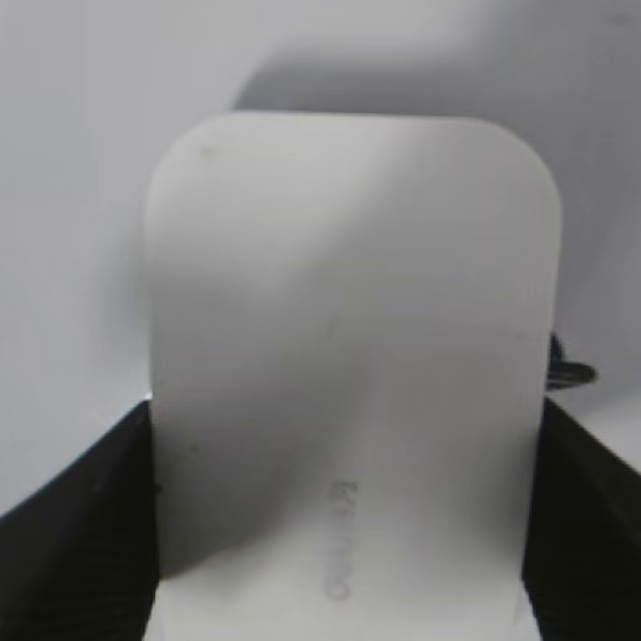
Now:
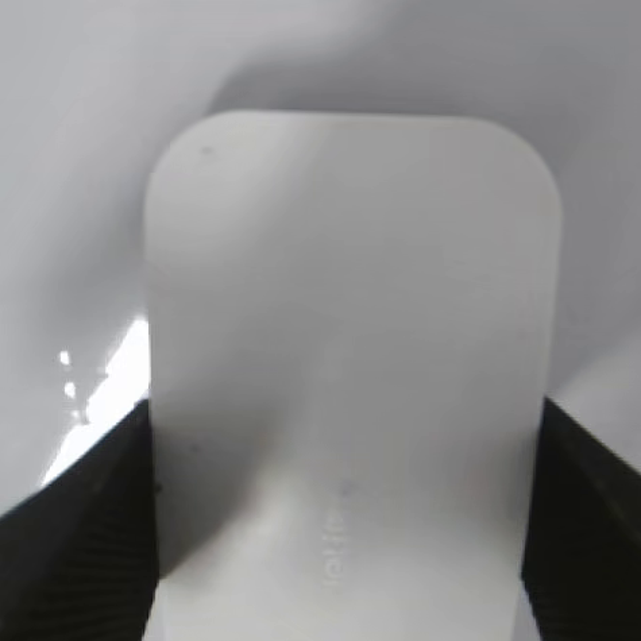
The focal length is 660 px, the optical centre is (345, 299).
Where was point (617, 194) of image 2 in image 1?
out of view
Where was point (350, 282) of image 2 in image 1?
out of view
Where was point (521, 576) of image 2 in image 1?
on the gripper
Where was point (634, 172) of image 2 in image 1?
out of view
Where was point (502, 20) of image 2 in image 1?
out of view
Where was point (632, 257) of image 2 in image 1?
out of view
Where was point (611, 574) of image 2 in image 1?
on the gripper
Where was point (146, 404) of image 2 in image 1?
on the gripper
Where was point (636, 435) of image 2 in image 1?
out of view
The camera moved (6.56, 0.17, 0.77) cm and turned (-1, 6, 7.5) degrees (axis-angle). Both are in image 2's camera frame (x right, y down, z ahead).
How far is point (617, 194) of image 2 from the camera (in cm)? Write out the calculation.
Same point in image 1: out of view, so can't triangulate
Estimated depth: about 14.9 cm
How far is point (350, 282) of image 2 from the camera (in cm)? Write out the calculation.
Same point in image 1: out of view, so can't triangulate
Estimated depth: about 9.3 cm
